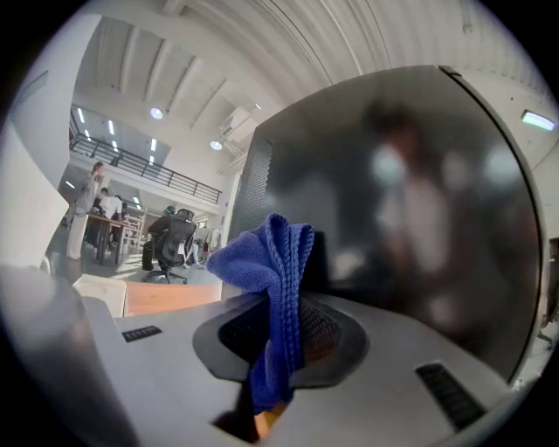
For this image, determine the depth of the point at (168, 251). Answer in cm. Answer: 162.2 cm.
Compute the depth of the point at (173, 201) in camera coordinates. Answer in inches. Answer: 195.7 in.
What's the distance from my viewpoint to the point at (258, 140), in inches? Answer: 8.4 in.
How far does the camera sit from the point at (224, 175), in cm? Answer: 692.9 cm.
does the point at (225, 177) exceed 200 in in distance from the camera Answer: Yes.
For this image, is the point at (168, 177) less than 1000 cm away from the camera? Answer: Yes.
